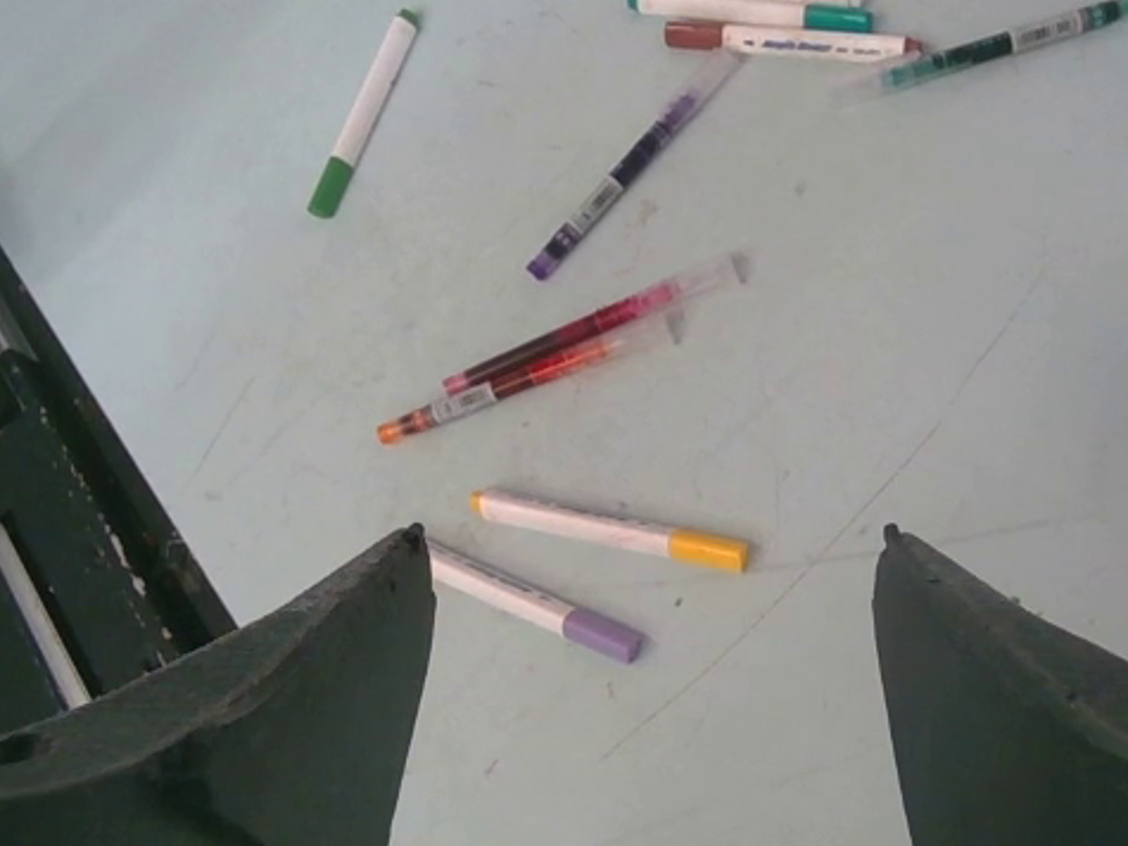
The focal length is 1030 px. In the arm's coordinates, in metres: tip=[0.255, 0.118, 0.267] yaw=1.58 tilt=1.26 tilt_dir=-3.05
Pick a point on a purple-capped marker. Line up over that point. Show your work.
Purple-capped marker: pixel (533, 597)
Where the gripper would land: (832, 712)
Gap right in the image ≈ -0.119 m
Gap up in the image ≈ 0.048 m
Image right, in the arm's axes = (cos(yaw), sin(yaw)) = (cos(1.58), sin(1.58)) = (-0.009, 1.000)
Image up, in the arm's axes = (-sin(yaw), cos(yaw)) = (-1.000, -0.009)
Move = gap right × image right + gap up × image up = -0.119 × (-0.009, 1.000) + 0.048 × (-1.000, -0.009) = (-0.047, -0.119) m
Target = tip + move = (0.255, 0.118) + (-0.047, -0.119) = (0.208, -0.001) m
Length of the move = √((-0.047)² + (-0.119)²) = 0.128 m
Lined up before moving (within 0.02 m)? 0.128 ≥ 0.02, so no
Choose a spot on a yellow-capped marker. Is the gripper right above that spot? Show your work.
Yellow-capped marker: pixel (609, 528)
Where the gripper would land: (832, 712)
Gap right in the image ≈ -0.085 m
Gap up in the image ≈ 0.075 m
Image right, in the arm's axes = (cos(yaw), sin(yaw)) = (cos(1.58), sin(1.58)) = (-0.009, 1.000)
Image up, in the arm's axes = (-sin(yaw), cos(yaw)) = (-1.000, -0.009)
Move = gap right × image right + gap up × image up = -0.085 × (-0.009, 1.000) + 0.075 × (-1.000, -0.009) = (-0.074, -0.086) m
Target = tip + move = (0.255, 0.118) + (-0.074, -0.086) = (0.181, 0.032) m
Length of the move = √((-0.074)² + (-0.086)²) = 0.113 m
Lined up (within 0.02 m)? 0.113 ≥ 0.02, so no
